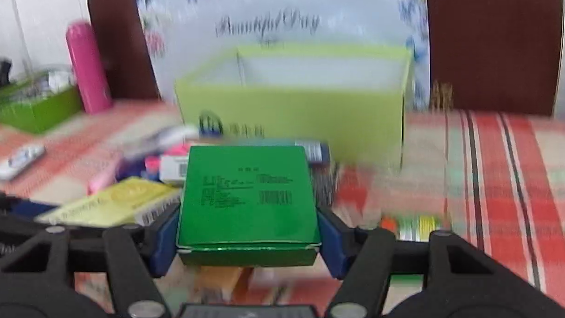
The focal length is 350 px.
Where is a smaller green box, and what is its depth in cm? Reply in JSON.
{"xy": [247, 204], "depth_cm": 13.0}
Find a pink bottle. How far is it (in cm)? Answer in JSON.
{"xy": [79, 36], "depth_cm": 61.4}
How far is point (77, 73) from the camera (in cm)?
64.4
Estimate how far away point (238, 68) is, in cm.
54.1
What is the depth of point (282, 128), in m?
0.364
